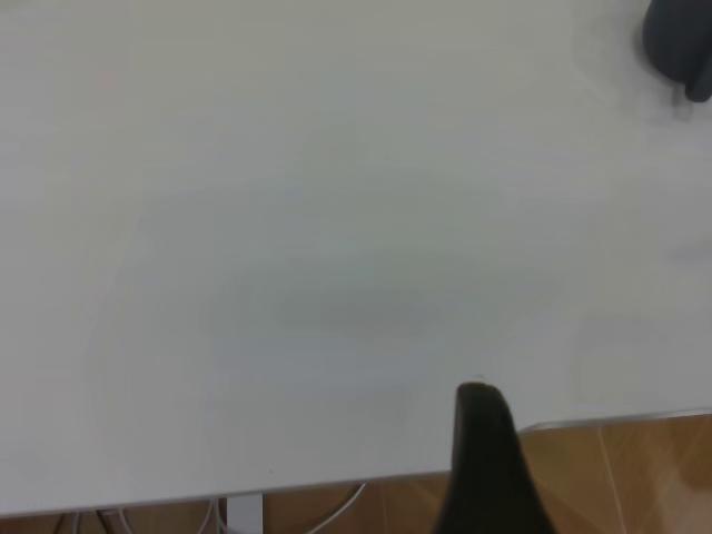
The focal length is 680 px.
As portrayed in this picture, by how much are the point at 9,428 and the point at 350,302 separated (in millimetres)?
251

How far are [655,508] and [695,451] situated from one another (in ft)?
0.464

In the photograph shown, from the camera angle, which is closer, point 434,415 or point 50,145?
point 434,415

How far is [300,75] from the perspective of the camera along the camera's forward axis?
0.597m

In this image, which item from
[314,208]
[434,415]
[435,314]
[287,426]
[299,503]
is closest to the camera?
[434,415]

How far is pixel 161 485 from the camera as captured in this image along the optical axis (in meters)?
0.456

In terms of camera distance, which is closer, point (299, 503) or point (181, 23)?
point (181, 23)

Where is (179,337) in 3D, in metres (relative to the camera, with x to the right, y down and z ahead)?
(-0.134, 0.046, 0.498)

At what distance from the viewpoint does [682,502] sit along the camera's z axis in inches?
50.88

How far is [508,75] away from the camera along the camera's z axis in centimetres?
59.5

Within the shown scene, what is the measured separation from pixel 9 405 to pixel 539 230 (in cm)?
40.6

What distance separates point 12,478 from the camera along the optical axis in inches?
18.09

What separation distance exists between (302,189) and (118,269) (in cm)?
15.4

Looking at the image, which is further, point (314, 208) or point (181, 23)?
point (181, 23)

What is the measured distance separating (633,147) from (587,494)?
0.920 meters

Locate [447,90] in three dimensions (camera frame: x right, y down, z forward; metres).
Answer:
(0.072, -0.159, 0.588)

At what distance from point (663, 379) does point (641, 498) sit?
0.937m

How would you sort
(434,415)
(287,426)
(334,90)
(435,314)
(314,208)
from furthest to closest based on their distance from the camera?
(334,90), (314,208), (435,314), (287,426), (434,415)

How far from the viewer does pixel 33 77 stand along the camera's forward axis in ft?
1.965

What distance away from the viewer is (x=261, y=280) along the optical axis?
1.693 ft

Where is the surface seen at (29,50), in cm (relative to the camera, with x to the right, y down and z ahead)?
(-29.7, -20.0, 61.2)

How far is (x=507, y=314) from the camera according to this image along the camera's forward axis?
1.648 ft

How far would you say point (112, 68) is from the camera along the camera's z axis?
0.602 meters
